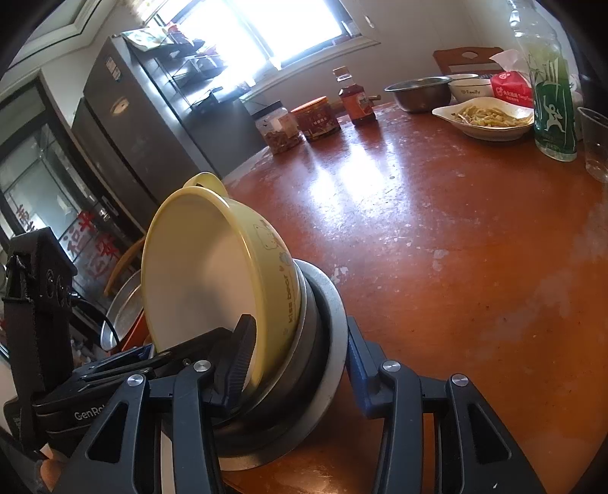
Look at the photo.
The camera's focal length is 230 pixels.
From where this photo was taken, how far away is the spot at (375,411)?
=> 6.2 centimetres
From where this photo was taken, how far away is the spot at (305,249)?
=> 23.7 centimetres
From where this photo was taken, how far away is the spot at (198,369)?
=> 7.4 centimetres
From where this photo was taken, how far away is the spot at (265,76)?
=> 109.5 centimetres
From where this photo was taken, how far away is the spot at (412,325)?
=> 13.0 centimetres
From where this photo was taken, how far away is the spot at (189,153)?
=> 88.4 centimetres
